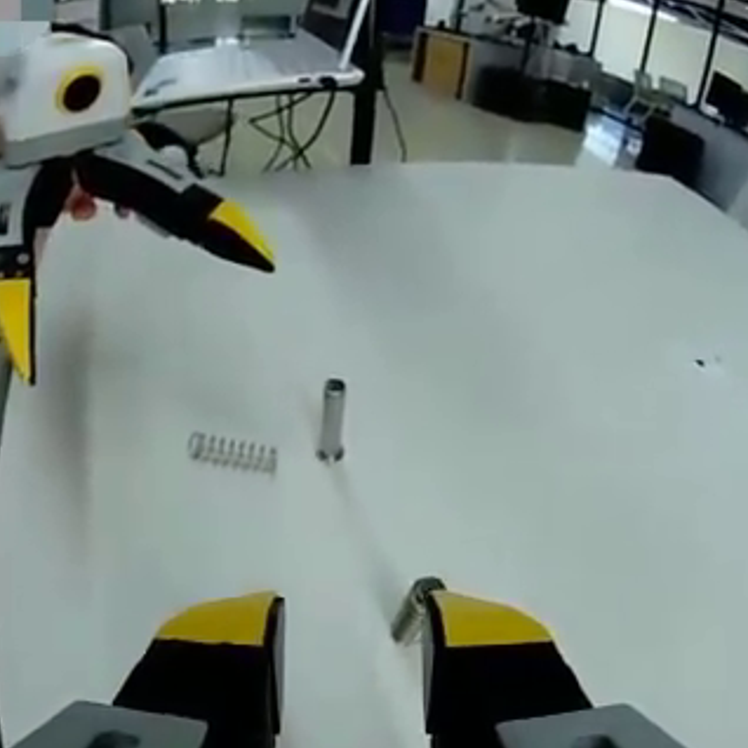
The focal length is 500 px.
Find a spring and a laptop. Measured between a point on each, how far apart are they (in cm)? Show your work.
Spring: pixel (208, 448), depth ≈ 29.4 cm
Laptop: pixel (311, 59), depth ≈ 54.3 cm
Difference across the image ≈ 45.5 cm
Depth difference = 54.3 − 29.4 = 24.9 cm
Straight-line distance = √(difference across the image² + depth difference²) = √(45.5² + 24.9²) = 51.9 cm
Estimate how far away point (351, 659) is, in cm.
20.7
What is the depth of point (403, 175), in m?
0.66
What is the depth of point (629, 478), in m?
0.29
